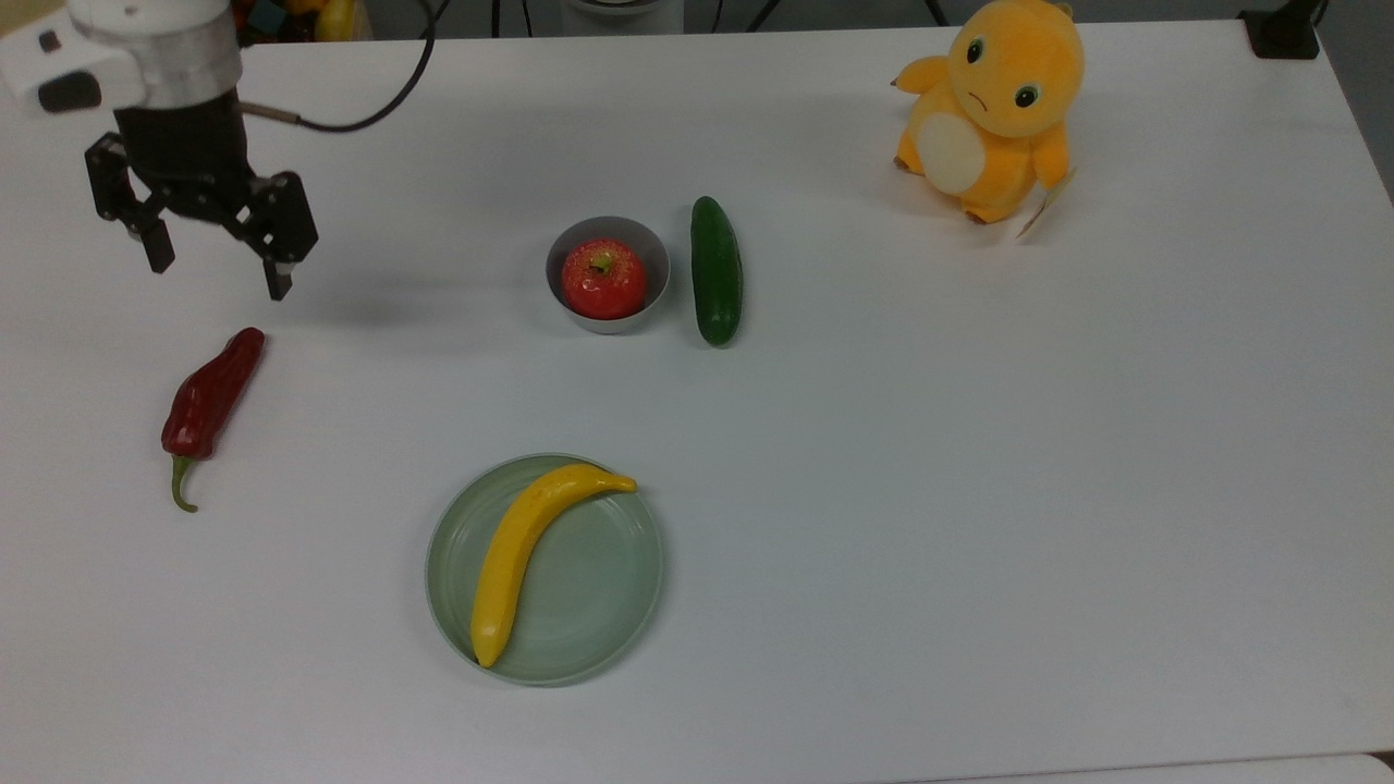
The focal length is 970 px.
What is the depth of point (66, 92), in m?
0.555
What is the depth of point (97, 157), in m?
0.655
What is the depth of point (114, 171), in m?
0.666
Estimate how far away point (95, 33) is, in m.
0.550
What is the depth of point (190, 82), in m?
0.581
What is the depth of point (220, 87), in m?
0.598
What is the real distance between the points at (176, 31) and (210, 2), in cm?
2.6
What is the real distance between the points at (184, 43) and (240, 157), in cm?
9.6
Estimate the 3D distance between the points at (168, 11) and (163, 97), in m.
0.053
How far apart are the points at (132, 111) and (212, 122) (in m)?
0.044
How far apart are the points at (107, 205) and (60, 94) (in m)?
0.146
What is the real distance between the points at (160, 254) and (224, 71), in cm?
19.4
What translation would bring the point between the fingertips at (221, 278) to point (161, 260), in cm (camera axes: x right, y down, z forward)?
-4.1, -1.2, -0.8
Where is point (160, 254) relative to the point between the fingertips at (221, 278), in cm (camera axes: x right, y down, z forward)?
-4.1, -1.7, -1.0
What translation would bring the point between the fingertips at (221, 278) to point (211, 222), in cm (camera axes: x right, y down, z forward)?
1.9, -3.3, -5.3
